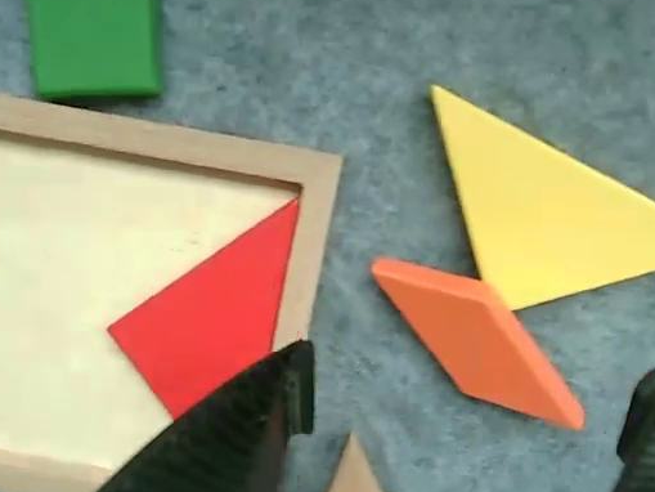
Q: How far is the square wooden tray seen at (319, 189) to the red triangle seen at (216, 320) in cm? A rough figure will do. Don't use digits.
A: Five centimetres
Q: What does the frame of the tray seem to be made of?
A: It seems to be made of light-coloured wood.
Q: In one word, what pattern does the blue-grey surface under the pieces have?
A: Mottled
Q: What's the distance from my viewpoint to the yellow triangle seen at (543, 210) in cm? A rough figure will do. Don't use digits.
A: Sixteen centimetres
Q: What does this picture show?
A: Brightly coloured geometric puzzle pieces lie in and around a shallow tray on a blue-grey surface, with dark gripper fingers at the lower edges.
Q: From the camera, how far is the red triangle seen at (216, 320) in cm? A rough figure will do. Don't use digits.
A: Seventeen centimetres
